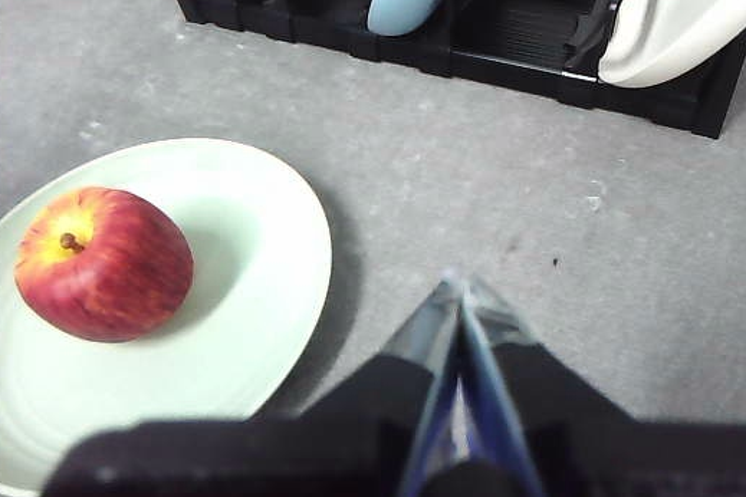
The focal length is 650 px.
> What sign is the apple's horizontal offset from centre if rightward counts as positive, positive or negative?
negative
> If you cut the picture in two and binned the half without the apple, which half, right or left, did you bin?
right
